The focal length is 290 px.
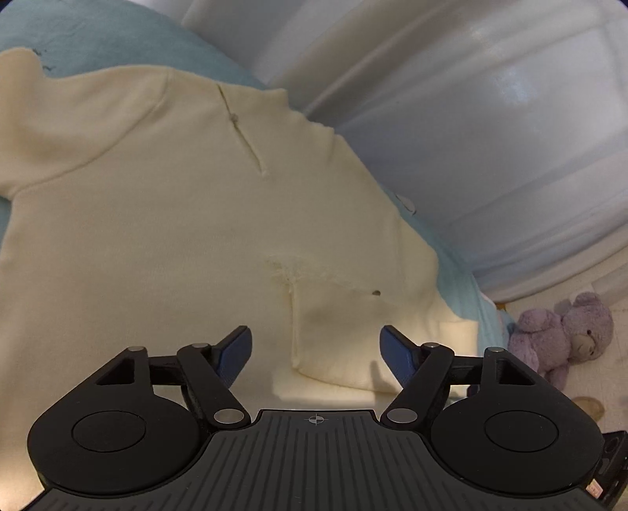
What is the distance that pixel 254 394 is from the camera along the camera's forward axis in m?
0.152

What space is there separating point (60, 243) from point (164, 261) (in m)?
0.062

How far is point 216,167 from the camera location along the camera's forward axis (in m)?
0.203

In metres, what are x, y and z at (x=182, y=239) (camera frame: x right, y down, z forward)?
(-0.077, -0.011, 0.161)

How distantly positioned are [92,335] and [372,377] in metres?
0.195

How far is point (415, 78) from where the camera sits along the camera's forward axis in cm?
33.7

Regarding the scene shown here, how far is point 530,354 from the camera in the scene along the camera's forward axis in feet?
1.597

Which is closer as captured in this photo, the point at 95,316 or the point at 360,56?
the point at 95,316

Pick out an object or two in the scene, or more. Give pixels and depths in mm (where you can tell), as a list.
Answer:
- stuffed bear [565,338]
- curtain [471,118]: 372 mm
- garment [177,236]: 160 mm

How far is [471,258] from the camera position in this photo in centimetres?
65.5

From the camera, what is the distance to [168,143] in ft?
0.589

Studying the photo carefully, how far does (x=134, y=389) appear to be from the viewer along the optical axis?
63mm

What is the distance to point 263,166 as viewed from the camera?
24.3 centimetres

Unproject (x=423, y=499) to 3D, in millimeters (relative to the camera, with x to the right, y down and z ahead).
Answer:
(19, 41, 36)

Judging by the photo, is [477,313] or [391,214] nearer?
[391,214]

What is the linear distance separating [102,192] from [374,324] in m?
0.227

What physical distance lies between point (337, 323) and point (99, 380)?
17.5cm

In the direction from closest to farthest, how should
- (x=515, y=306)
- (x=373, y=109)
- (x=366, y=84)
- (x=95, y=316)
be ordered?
(x=95, y=316), (x=366, y=84), (x=373, y=109), (x=515, y=306)
